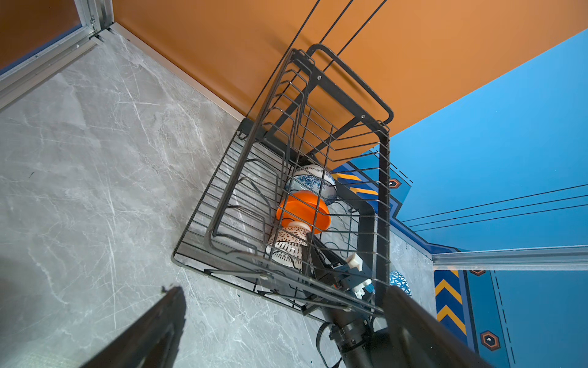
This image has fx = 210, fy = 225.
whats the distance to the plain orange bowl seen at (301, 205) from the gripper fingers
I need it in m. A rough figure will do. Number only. 0.32
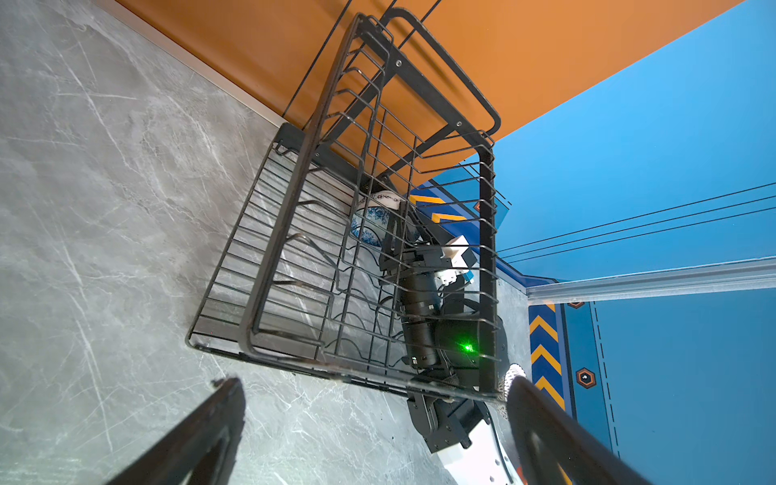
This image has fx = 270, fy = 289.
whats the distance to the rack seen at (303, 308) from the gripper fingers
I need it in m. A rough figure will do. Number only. 0.32
